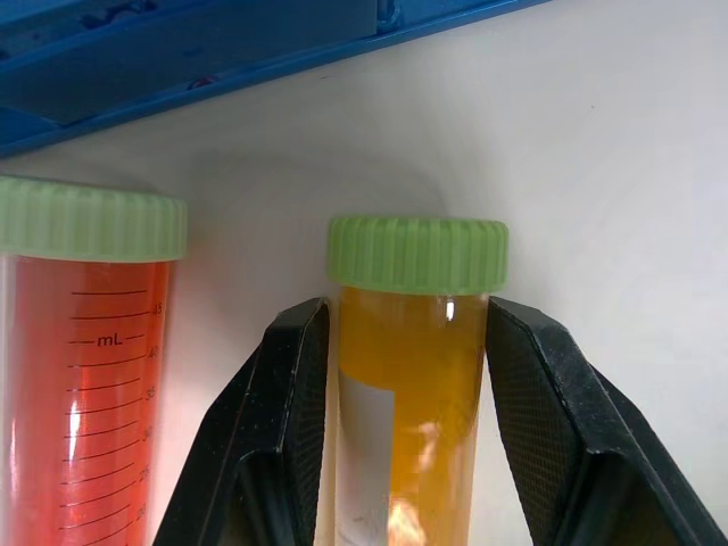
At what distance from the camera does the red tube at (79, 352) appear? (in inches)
~3.5 in
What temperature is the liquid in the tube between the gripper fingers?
Can't tell from a photo.
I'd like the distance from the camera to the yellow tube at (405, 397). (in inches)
~3.5 in
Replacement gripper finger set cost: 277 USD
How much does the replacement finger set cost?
The replacement finger set costs 277 USD.
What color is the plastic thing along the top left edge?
It's blue.
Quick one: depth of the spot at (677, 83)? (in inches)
~3.8 in
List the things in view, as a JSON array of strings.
["tube with red liquid", "tube with orange liquid", "blue plastic object", "black gripper fingers", "white surface"]
